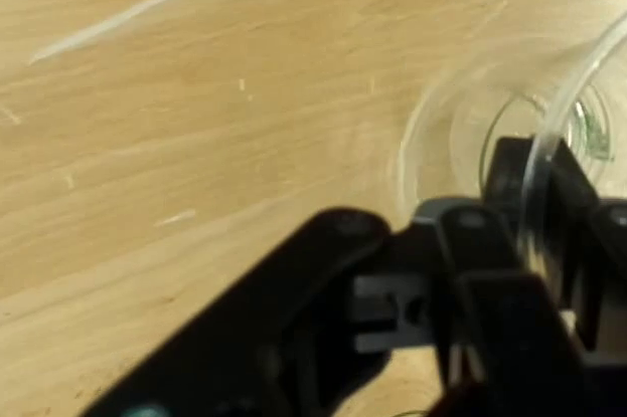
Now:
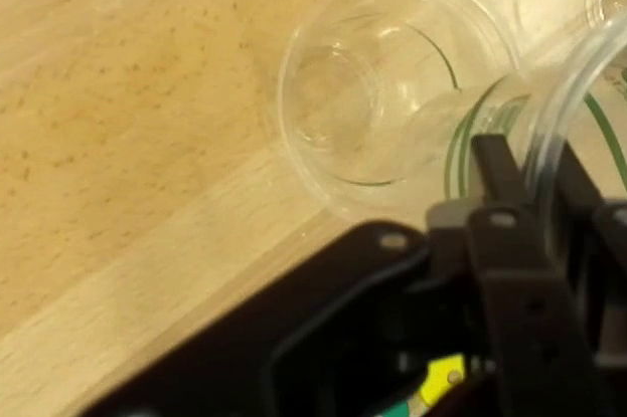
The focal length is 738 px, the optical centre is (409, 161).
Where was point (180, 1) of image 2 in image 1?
hidden
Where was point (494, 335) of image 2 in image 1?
on the gripper
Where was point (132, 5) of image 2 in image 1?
hidden
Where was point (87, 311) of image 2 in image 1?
out of view
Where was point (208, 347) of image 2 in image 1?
on the gripper
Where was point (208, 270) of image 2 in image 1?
out of view
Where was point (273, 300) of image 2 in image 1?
on the gripper
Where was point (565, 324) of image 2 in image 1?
on the gripper
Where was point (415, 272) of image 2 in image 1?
on the gripper
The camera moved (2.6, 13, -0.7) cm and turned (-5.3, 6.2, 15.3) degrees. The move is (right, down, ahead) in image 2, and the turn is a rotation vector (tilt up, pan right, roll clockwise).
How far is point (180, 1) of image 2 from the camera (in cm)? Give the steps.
Match in image 1: hidden, so can't triangulate
Depth ≈ 33.5 cm
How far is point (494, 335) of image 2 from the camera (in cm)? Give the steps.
Match in image 1: it moves with the camera, so can't triangulate
Depth ≈ 9.0 cm
